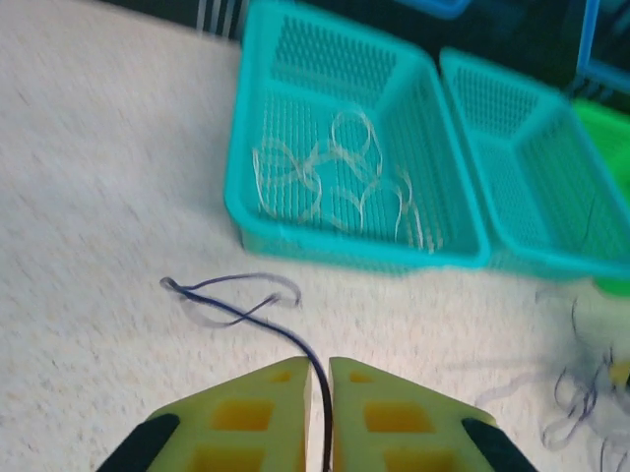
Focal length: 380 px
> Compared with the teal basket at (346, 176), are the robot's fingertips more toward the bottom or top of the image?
bottom
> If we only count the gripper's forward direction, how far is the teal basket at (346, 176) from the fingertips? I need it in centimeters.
41.8
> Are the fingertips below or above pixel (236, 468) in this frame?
above
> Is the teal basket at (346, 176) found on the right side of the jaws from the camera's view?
yes
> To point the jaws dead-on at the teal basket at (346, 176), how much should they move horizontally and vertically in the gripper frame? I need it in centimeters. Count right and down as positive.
3.3, 8.7
